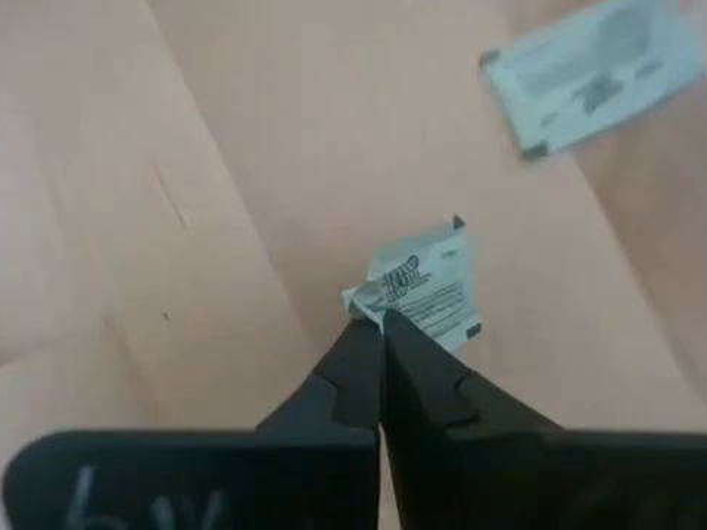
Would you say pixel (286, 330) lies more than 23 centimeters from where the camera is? no
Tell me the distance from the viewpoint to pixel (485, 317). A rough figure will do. ~14 centimeters
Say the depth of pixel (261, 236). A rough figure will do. ~13 centimeters
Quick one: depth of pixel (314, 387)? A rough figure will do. ~7 centimeters
